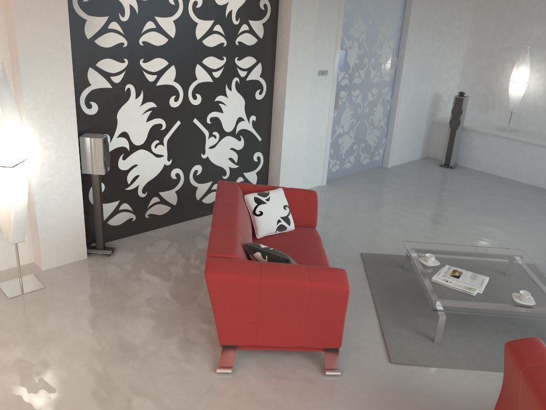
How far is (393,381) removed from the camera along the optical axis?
11.1 feet

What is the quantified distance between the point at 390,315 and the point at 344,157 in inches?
141

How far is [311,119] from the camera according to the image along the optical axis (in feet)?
21.3

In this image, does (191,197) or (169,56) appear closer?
(169,56)

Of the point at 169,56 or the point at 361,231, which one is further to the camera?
the point at 361,231

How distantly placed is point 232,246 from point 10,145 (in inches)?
69.4

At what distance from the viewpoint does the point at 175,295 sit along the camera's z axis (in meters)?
4.19

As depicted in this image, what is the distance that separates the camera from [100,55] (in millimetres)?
4415

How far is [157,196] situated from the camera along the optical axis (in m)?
5.26

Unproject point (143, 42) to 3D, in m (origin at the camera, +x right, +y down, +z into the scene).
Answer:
(-1.17, -1.46, 4.64)

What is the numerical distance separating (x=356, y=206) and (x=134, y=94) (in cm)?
301

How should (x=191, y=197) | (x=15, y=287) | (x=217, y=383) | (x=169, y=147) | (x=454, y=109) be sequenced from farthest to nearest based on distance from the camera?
(x=454, y=109)
(x=191, y=197)
(x=169, y=147)
(x=15, y=287)
(x=217, y=383)

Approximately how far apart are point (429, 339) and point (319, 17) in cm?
393

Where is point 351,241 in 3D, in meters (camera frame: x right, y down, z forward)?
(0.81, 0.38, 5.40)

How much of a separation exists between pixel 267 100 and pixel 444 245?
8.34 feet

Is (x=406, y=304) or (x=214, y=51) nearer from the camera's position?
(x=406, y=304)

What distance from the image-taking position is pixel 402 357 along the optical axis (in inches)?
142

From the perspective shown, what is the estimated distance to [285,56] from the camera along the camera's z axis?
5.66m

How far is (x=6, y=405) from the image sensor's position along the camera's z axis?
298cm

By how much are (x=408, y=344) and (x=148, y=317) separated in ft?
6.36

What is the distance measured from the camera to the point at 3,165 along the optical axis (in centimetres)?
369

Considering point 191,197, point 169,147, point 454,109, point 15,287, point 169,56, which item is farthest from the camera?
point 454,109

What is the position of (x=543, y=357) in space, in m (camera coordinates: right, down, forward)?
(1.35, 0.76, 2.60)
